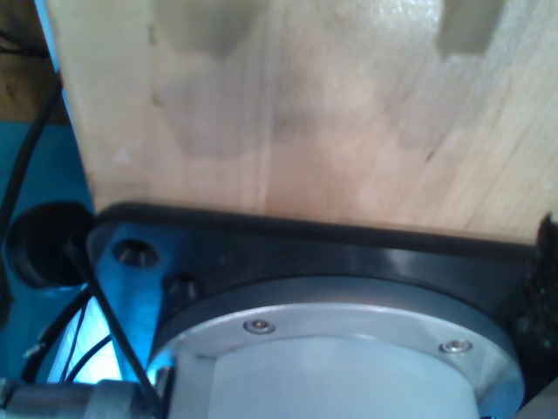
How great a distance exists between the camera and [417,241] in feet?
0.430

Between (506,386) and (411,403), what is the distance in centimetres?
4.6

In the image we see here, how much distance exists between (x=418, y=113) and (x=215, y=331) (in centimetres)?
7.9

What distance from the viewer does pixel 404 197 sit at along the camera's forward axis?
0.123m

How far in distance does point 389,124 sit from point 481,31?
24 millimetres

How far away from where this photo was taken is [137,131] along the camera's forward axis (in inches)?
4.48

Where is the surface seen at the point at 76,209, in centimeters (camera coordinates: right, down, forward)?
(-5.5, -0.1, 14.7)

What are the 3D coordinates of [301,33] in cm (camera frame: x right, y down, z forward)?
(0.4, -3.2, 9.5)

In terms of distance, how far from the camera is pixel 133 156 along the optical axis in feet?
0.391

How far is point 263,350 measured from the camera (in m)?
0.142

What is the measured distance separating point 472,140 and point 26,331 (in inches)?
34.52

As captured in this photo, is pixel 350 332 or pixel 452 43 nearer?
pixel 452 43

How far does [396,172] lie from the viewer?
11.7 cm

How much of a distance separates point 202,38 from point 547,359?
5.48 inches

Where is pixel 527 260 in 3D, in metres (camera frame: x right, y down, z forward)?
(0.061, 0.012, 0.130)

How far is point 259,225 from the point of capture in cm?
13.0

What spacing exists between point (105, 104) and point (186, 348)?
0.247 ft

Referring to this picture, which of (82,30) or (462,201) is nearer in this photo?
(82,30)

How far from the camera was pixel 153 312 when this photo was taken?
15.5 cm

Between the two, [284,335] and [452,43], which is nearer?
[452,43]

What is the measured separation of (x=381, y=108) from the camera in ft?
0.345
